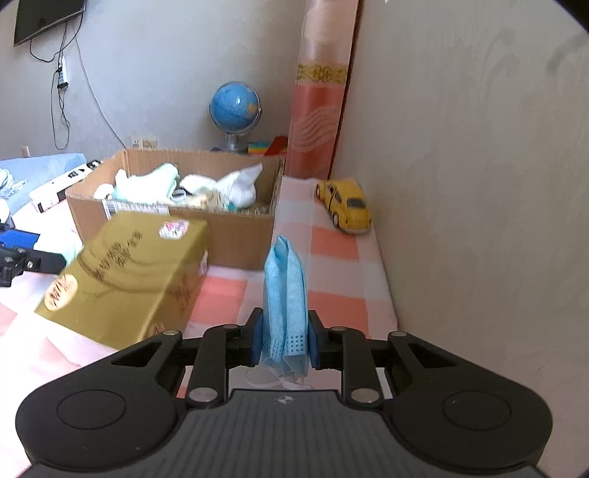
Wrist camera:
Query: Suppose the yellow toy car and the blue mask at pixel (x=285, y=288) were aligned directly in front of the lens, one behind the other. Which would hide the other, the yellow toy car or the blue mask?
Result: the blue mask
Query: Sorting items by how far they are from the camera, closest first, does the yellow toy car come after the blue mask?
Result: yes
